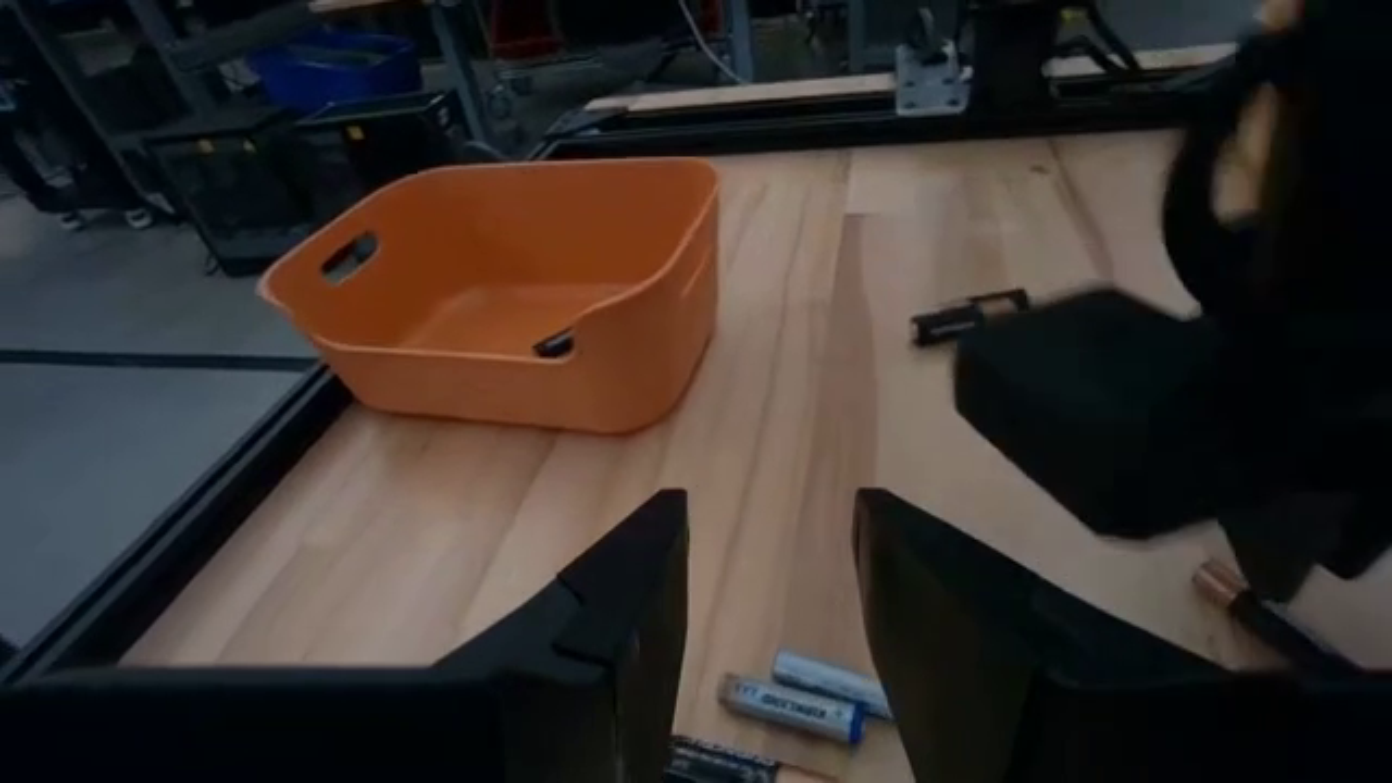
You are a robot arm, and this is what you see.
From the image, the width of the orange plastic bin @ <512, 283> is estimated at 21.0cm.
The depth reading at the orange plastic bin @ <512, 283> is 43.3cm.
